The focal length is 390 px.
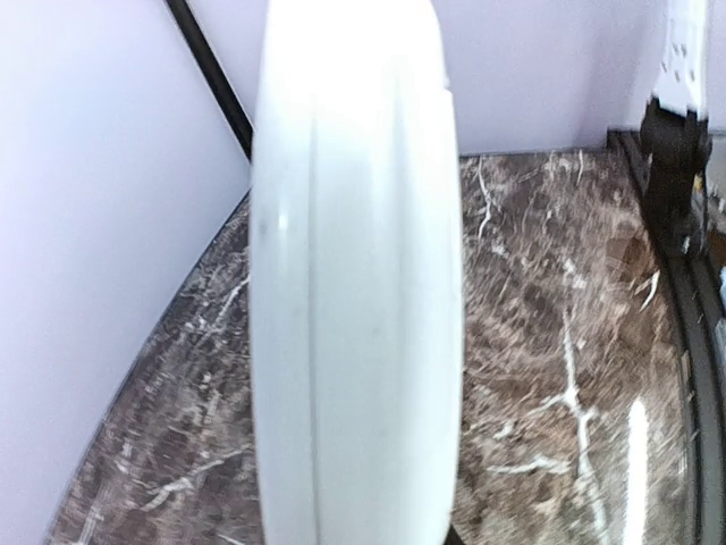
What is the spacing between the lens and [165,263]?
2.094ft

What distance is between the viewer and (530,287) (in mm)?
402

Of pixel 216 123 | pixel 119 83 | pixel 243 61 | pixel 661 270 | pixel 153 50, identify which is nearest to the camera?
pixel 661 270

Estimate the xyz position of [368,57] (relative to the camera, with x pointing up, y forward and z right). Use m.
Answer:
(0.036, 0.059, 0.002)

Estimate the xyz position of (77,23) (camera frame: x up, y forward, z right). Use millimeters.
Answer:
(404, 425, -445)

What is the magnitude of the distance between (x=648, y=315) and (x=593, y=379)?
100mm

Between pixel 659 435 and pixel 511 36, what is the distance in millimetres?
576

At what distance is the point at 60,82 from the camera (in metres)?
0.424

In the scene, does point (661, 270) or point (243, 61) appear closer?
point (661, 270)

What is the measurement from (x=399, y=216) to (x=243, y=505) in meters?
0.067

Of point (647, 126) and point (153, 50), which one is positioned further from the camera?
point (153, 50)

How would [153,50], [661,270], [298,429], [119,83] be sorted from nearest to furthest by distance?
1. [298,429]
2. [661,270]
3. [119,83]
4. [153,50]

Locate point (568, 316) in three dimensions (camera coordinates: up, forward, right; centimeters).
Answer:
(-4.4, 36.0, 22.3)

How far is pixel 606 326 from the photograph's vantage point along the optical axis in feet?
1.097

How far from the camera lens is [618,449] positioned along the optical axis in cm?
25.4

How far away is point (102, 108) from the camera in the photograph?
1.645 ft

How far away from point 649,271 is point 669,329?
0.262ft

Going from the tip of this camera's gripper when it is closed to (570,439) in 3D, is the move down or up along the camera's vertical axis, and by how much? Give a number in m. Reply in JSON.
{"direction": "down", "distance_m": 0.089}

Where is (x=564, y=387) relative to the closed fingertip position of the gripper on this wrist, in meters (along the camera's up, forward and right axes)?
(-0.051, 0.220, 0.192)

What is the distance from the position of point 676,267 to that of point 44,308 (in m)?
0.815

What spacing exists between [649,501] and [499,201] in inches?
16.40

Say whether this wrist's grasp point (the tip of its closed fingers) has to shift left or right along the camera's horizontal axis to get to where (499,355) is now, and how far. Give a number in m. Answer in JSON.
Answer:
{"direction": "right", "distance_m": 0.142}

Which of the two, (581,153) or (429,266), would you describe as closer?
(429,266)

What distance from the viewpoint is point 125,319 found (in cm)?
56.1

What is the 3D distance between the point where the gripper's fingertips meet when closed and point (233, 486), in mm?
333

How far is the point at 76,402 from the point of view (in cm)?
46.5

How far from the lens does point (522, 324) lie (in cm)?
37.5
